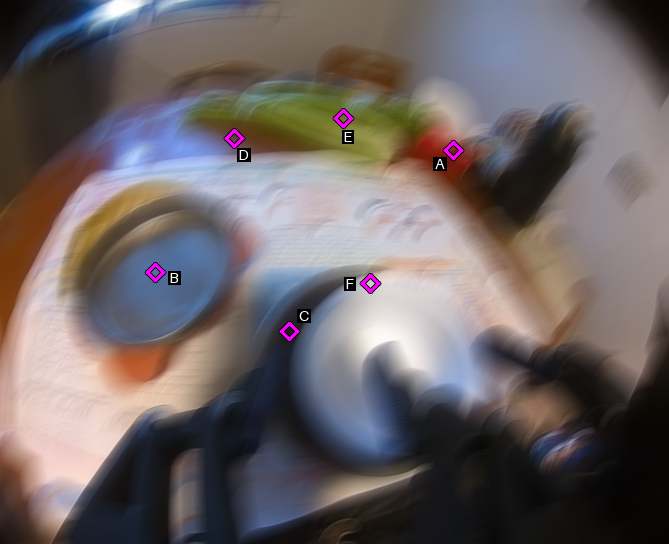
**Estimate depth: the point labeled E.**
Roughly 13.5 in.

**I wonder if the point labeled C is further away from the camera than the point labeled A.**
No.

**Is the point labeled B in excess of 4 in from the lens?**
Yes.

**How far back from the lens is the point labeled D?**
Roughly 14.0 in.

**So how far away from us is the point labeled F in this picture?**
Roughly 5.6 in.

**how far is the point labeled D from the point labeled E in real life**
Roughly 7.1 in.

